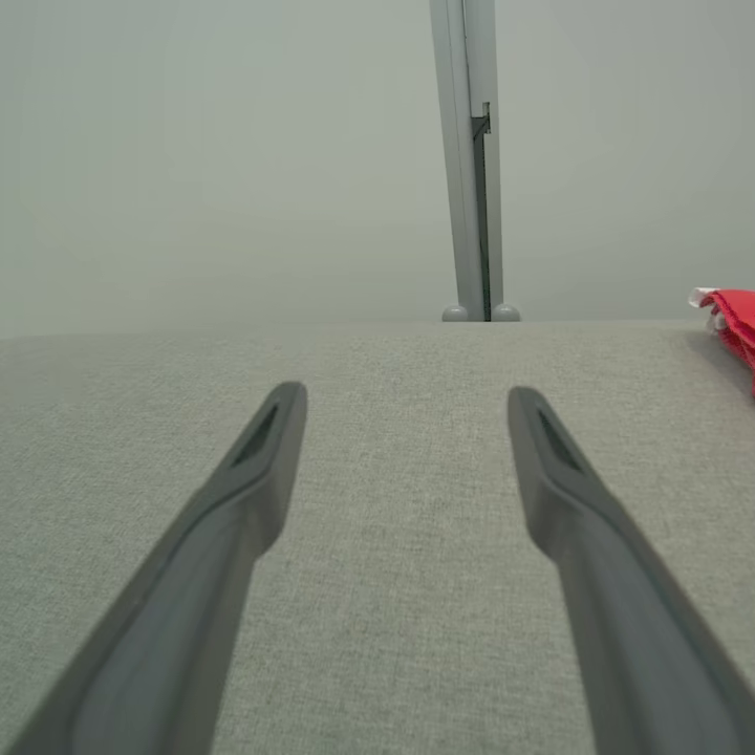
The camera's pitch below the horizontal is 32°.
